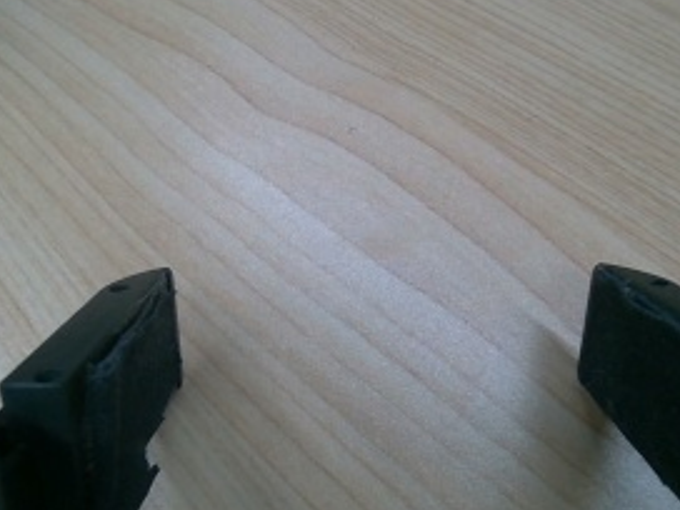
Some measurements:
Query: pixel (561, 56) vs pixel (211, 168), which is further away
Tell me briefly.
Result: Looks like pixel (561, 56).
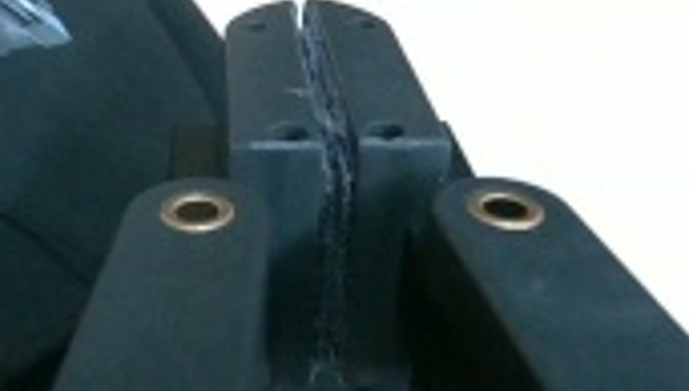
Query: pixel (280, 34) vs pixel (590, 272), which is further away
Tell me briefly.
Result: Looks like pixel (280, 34).
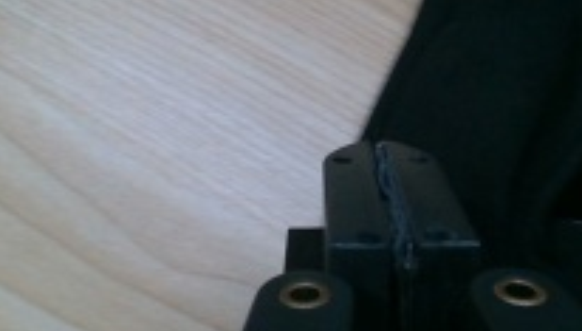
Query: pixel (24, 134) vs pixel (396, 258), which is further away
Tell me briefly.
Result: Looks like pixel (24, 134).
